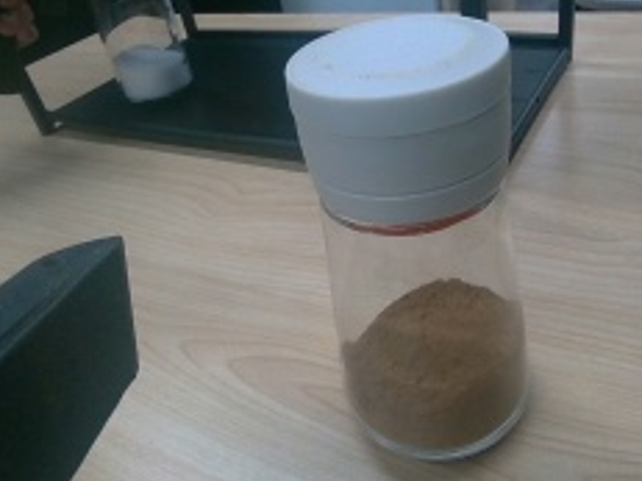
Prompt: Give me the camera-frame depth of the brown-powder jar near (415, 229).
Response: Approx. 174 mm.

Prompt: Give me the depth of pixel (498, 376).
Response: Approx. 214 mm.

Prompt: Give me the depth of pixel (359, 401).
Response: Approx. 233 mm.

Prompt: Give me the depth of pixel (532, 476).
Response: Approx. 224 mm.

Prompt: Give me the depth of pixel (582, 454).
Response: Approx. 227 mm.

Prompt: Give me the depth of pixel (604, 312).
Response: Approx. 279 mm.

